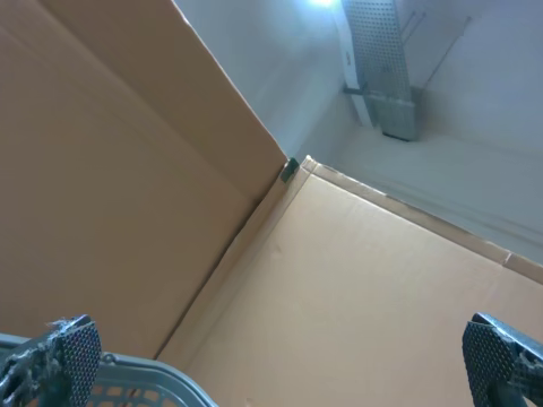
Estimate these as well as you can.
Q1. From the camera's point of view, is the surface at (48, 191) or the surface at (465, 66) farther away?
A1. The surface at (465, 66).

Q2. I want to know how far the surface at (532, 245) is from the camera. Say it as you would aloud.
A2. Two hundred twenty centimetres.

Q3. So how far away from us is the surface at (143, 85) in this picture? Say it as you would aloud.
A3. Fifty-eight centimetres.

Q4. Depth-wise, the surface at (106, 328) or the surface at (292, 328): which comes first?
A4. The surface at (106, 328).

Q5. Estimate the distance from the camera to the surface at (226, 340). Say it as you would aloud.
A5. Eighty-seven centimetres.

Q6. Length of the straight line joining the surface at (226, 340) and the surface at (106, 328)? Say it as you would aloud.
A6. Twenty-nine centimetres.

